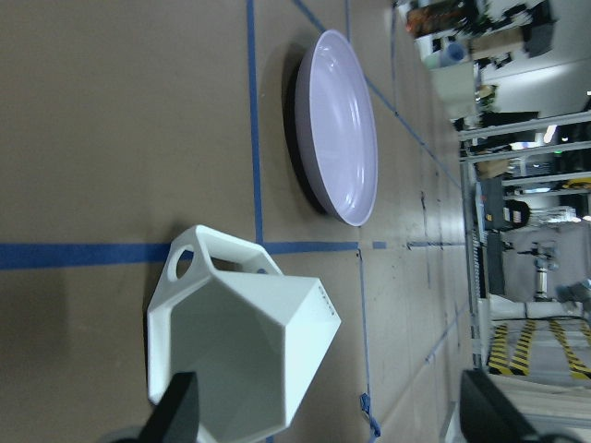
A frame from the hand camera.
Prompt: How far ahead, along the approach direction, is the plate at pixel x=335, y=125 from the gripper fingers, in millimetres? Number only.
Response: 323

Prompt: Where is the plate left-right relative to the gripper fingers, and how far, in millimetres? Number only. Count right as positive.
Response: 29

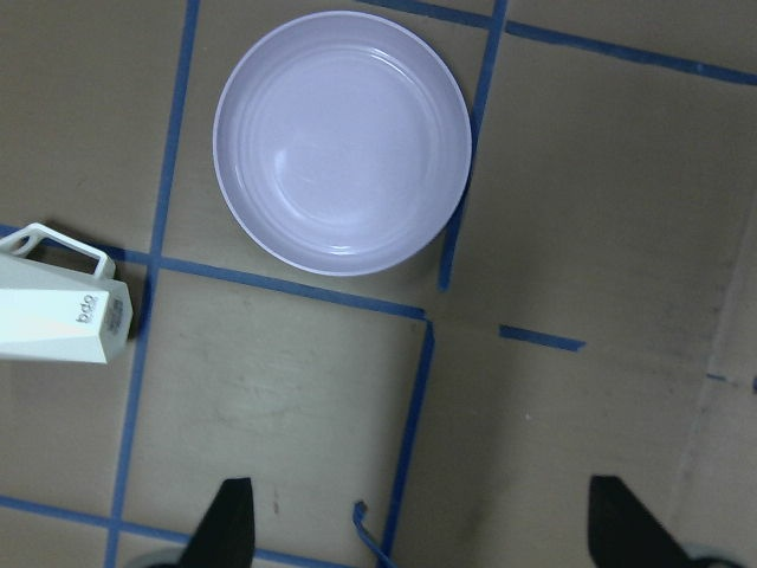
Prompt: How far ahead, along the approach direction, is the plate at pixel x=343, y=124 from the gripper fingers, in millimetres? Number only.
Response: 298

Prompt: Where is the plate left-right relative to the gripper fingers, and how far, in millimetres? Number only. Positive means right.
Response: -43

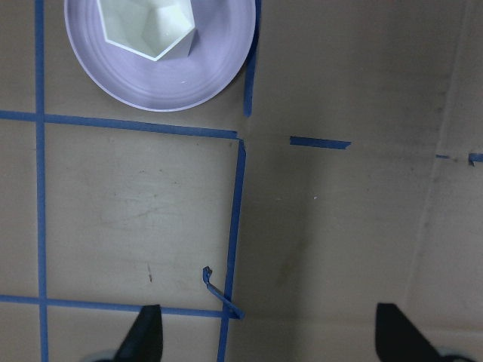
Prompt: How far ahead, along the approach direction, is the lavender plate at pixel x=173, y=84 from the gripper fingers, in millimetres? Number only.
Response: 253

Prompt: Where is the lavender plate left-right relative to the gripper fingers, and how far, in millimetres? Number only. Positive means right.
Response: -92

